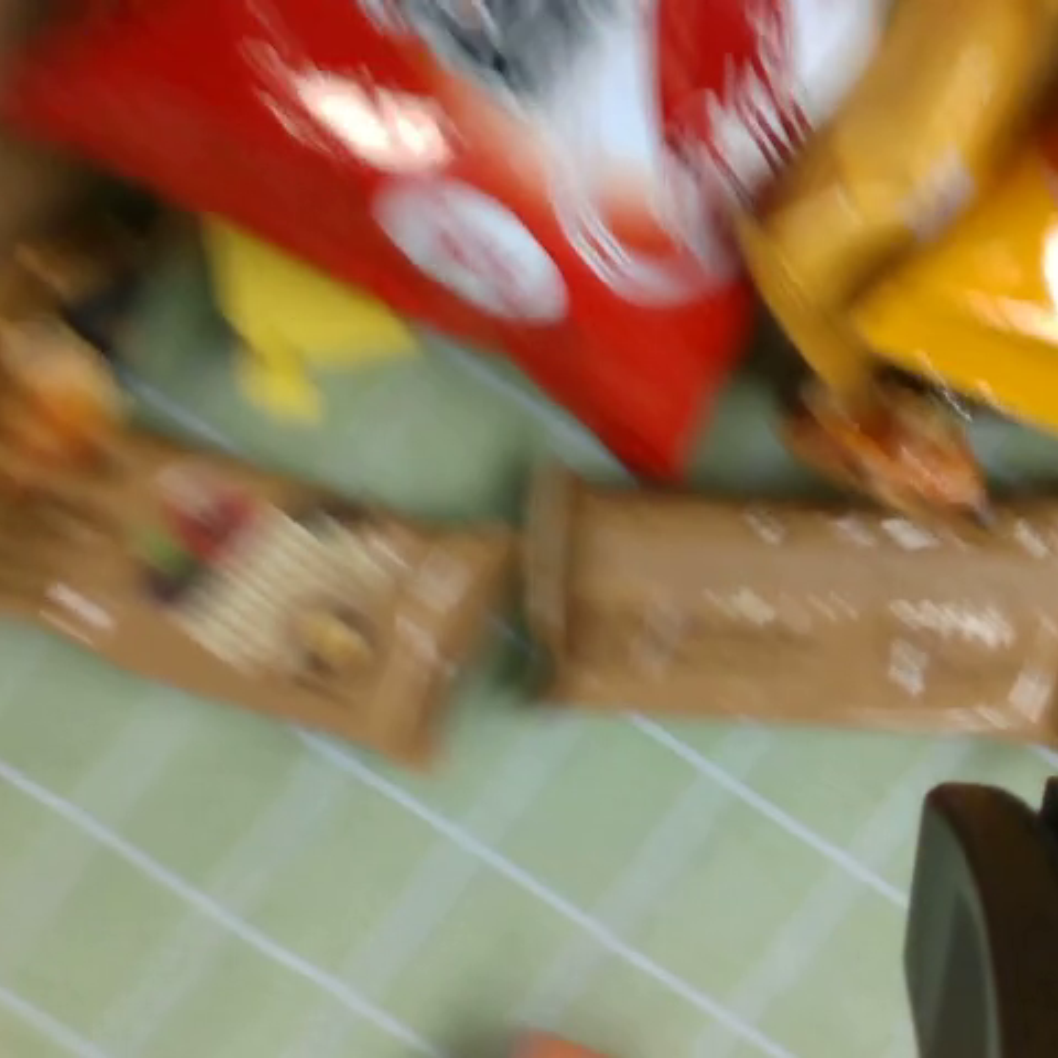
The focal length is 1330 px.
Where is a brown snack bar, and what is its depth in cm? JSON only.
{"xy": [671, 605], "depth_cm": 28.5}
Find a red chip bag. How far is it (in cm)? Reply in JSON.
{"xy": [459, 155], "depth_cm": 20.9}
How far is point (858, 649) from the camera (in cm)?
28.6
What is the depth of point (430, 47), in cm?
20.2
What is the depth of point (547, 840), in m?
0.308
